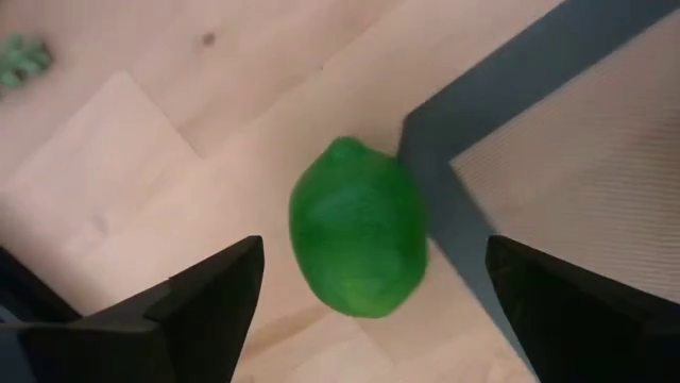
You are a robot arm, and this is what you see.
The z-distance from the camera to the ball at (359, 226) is 11cm.
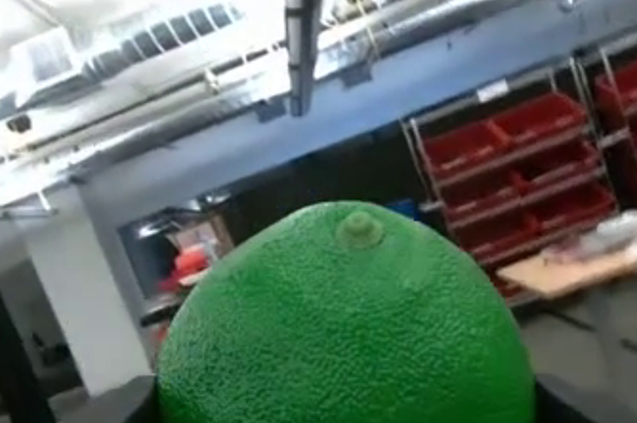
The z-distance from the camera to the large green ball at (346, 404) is 9cm.
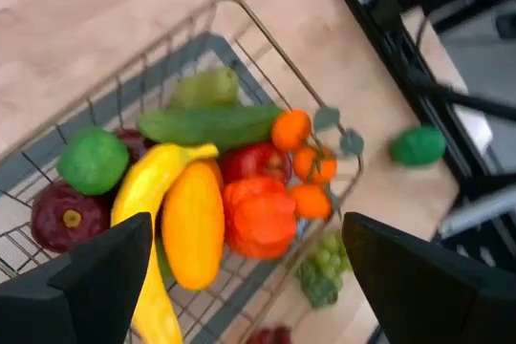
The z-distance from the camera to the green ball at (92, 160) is 21cm.
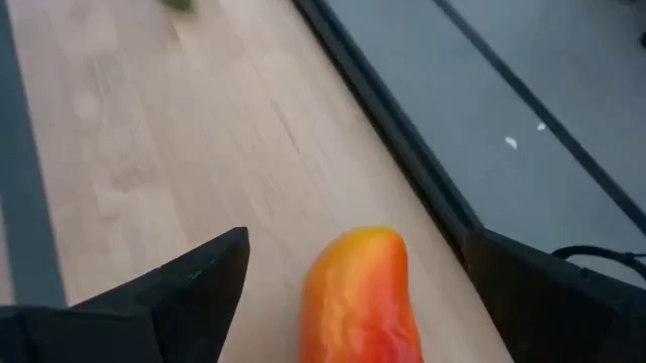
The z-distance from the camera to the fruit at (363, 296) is 16cm.
